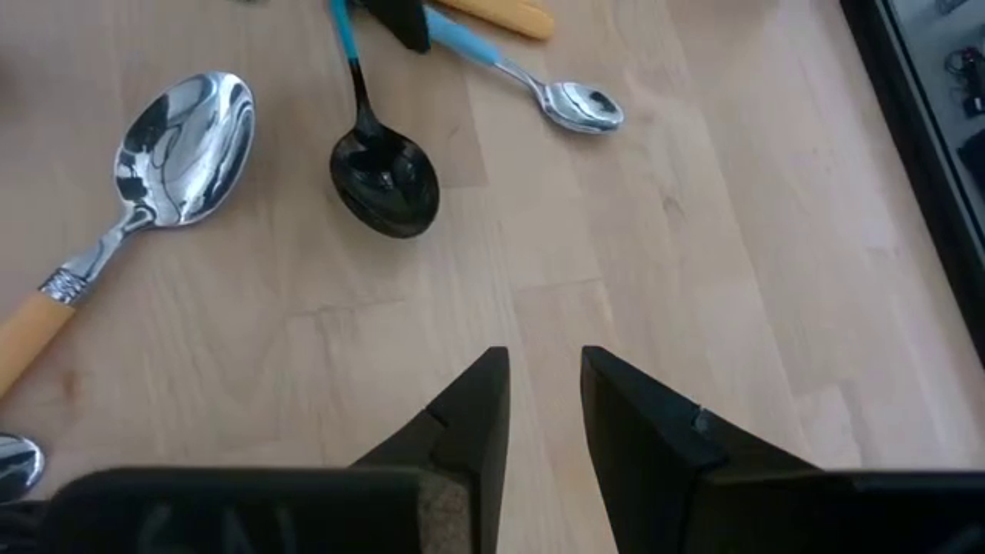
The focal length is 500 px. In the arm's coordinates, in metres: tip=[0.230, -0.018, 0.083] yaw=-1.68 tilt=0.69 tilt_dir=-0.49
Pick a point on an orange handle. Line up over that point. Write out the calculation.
Orange handle: at (42, 316)
Spot straight below the gripper: (451, 389)
Gap right in the image ≈ -0.135 m
Gap up in the image ≈ 0.019 m
Image right, in the arm's axes = (cos(yaw), sin(yaw)) = (cos(-1.68), sin(-1.68)) = (-0.109, -0.994)
Image up, in the arm's axes = (-sin(yaw), cos(yaw)) = (0.994, -0.109)
Move = gap right × image right + gap up × image up = -0.135 × (-0.109, -0.994) + 0.019 × (0.994, -0.109) = (0.034, 0.132) m
New position = tip + move = (0.230, -0.018) + (0.034, 0.132) = (0.264, 0.114) m
Length of the move = √(0.034² + 0.132²) = 0.136 m
Already lined up (within 0.02 m)? 0.136 ≥ 0.02, so no
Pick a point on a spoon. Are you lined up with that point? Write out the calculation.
Spoon: at (182, 151)
Spot straight below the gripper: (451, 389)
Gap right in the image ≈ -0.102 m
Gap up in the image ≈ 0.078 m
Image right, in the arm's axes = (cos(yaw), sin(yaw)) = (cos(-1.68), sin(-1.68)) = (-0.109, -0.994)
Image up, in the arm's axes = (-sin(yaw), cos(yaw)) = (0.994, -0.109)
Move = gap right × image right + gap up × image up = -0.102 × (-0.109, -0.994) + 0.078 × (0.994, -0.109) = (0.089, 0.093) m
New position = tip + move = (0.230, -0.018) + (0.089, 0.093) = (0.319, 0.075) m
Length of the move = √(0.089² + 0.093²) = 0.129 m
Lined up (within 0.02 m)? 0.129 ≥ 0.02, so no
